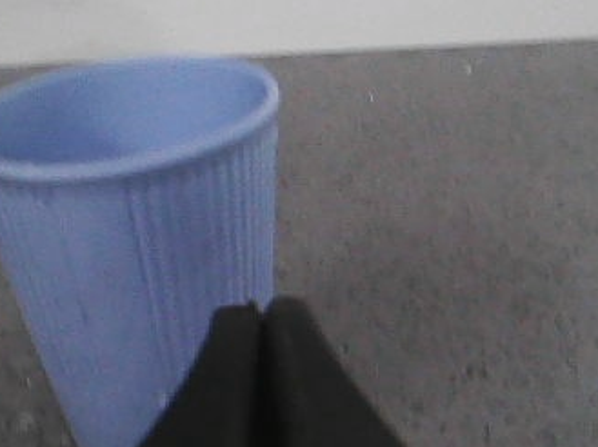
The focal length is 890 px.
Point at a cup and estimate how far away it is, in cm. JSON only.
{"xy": [124, 177], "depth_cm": 20.2}
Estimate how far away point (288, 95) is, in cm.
52.8
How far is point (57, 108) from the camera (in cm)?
27.0
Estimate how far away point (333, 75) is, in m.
0.552
